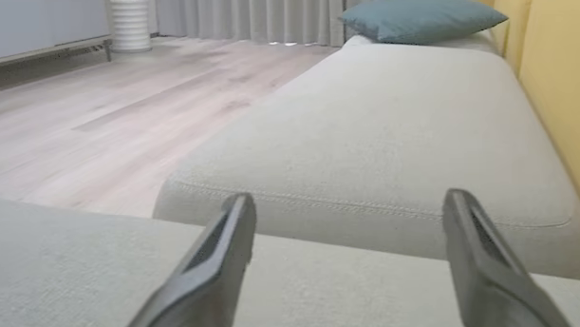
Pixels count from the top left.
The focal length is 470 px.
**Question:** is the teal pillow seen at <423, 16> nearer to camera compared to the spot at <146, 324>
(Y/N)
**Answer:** N

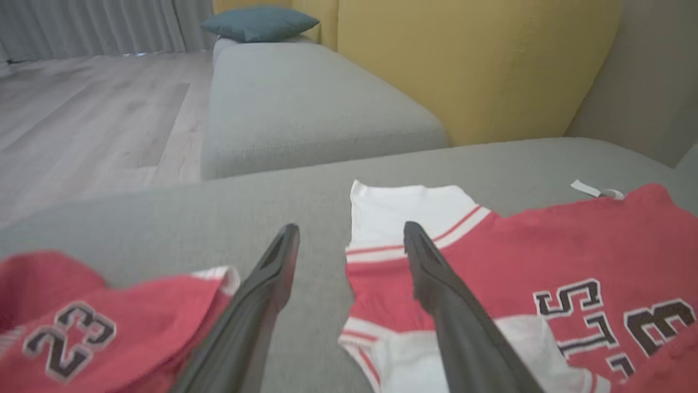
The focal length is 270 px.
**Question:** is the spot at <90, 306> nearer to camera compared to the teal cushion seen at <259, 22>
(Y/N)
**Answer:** Y

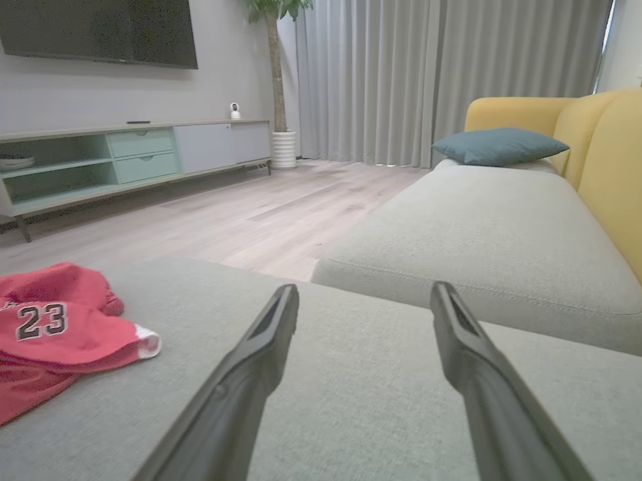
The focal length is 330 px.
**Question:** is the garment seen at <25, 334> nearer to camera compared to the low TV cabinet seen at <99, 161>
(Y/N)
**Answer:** Y

